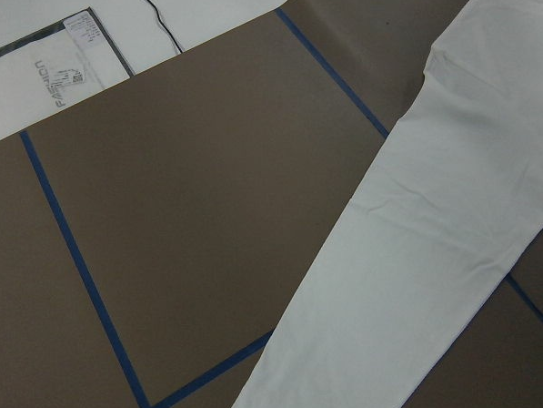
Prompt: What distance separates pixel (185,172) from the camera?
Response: 52.8cm

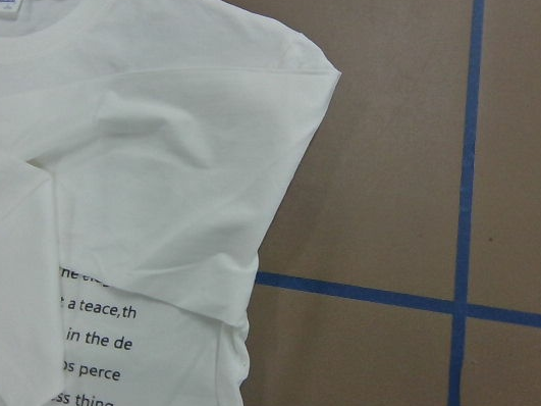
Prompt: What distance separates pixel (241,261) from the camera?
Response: 35.6cm

